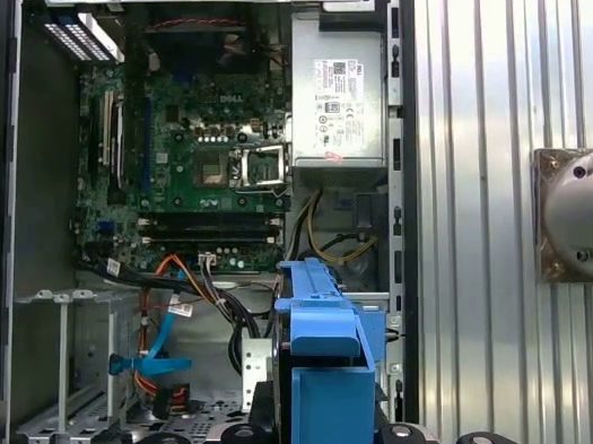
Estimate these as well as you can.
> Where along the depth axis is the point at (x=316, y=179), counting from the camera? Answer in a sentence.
The photo places the point at (x=316, y=179) at a depth of 0.439 m.
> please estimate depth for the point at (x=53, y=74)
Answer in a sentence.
The point at (x=53, y=74) appears at a camera distance of 0.452 m.
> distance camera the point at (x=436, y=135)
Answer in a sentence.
The camera is separated from the point at (x=436, y=135) by 0.545 m.
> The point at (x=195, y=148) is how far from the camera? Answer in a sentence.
The scene depth at the point at (x=195, y=148) is 0.519 m.
